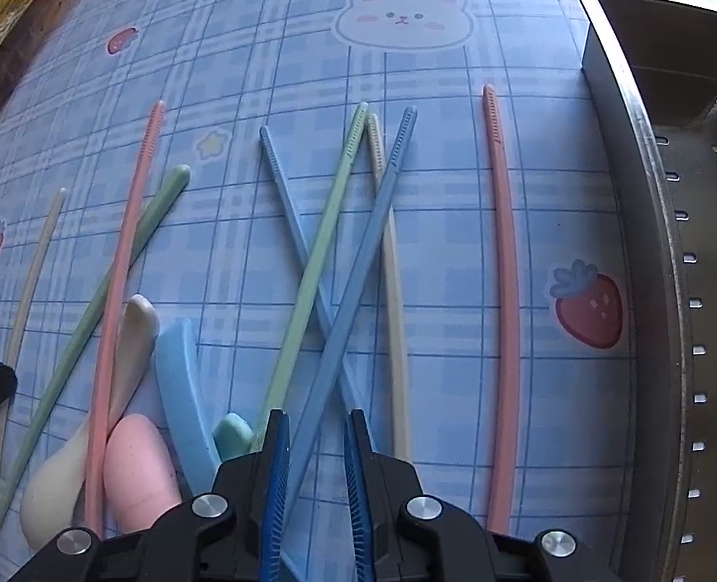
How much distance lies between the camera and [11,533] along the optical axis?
15.9 cm

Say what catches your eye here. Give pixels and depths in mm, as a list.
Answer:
- pink chopstick (503, 290): 137 mm
- light blue spoon (182, 384): 139 mm
- pink spoon (139, 470): 135 mm
- white spoon (63, 486): 145 mm

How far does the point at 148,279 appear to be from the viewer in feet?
0.569

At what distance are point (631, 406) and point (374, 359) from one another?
88 millimetres

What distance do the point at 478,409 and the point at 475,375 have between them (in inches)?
0.43

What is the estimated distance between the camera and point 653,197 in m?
0.097

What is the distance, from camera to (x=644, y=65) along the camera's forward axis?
0.464 feet

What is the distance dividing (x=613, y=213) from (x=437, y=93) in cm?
8.2

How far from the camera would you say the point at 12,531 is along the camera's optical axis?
6.26 inches

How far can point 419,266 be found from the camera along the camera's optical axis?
0.488 feet

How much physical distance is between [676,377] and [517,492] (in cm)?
6.2

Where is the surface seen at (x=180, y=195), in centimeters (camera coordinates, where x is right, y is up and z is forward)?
(-7.7, 4.3, 18.1)

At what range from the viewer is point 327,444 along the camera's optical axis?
140mm

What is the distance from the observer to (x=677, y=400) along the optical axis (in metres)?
0.085

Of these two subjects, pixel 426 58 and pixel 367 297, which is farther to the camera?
pixel 426 58

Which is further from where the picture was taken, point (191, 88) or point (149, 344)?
point (191, 88)

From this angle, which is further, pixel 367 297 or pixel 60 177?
pixel 60 177

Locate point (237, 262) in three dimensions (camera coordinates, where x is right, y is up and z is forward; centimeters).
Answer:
(-4.6, 1.1, 16.5)
